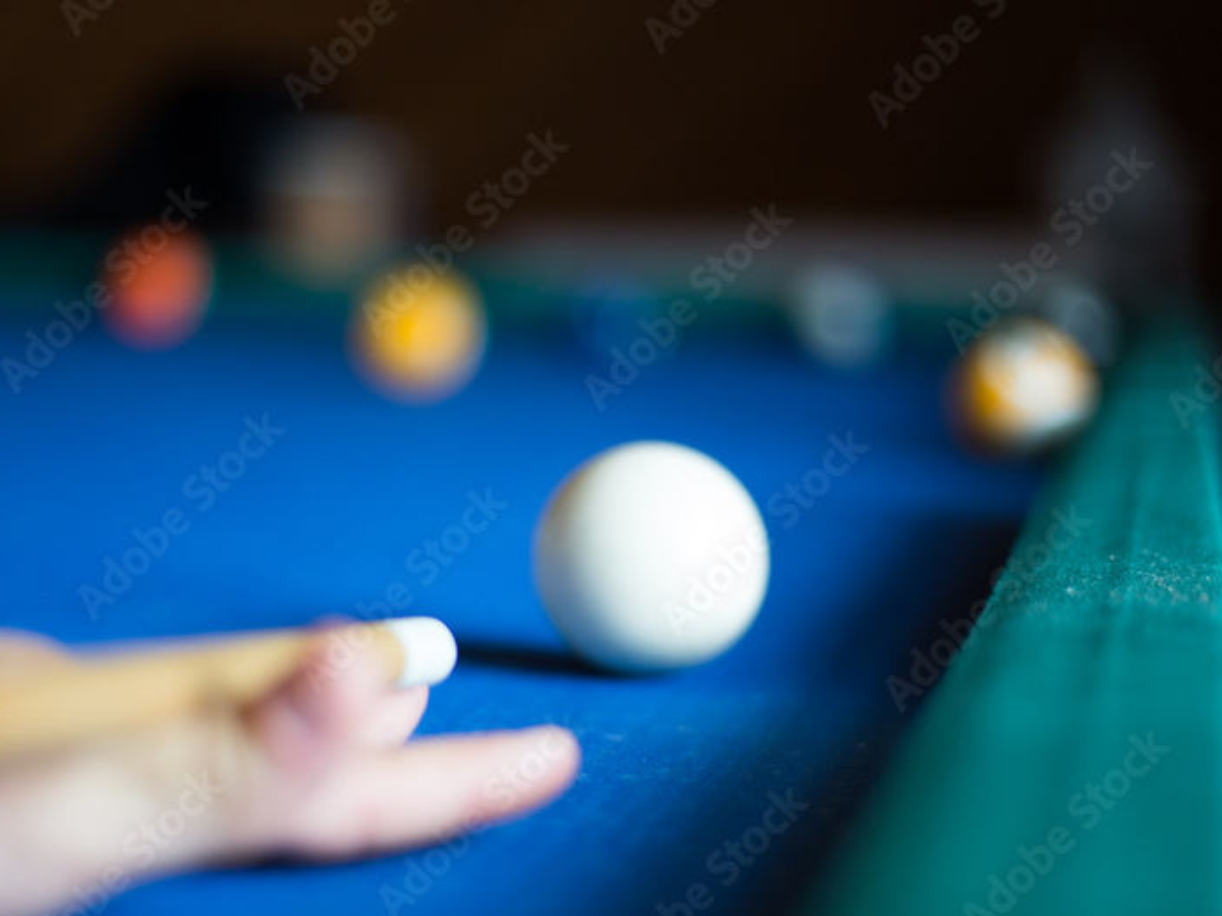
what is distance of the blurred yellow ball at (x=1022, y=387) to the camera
82.9 centimeters

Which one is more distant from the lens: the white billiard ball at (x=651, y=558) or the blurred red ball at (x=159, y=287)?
The blurred red ball

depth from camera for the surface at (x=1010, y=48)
167.7 centimeters

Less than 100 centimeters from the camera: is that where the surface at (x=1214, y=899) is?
Yes

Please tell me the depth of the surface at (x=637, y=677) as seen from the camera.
63.0 centimeters

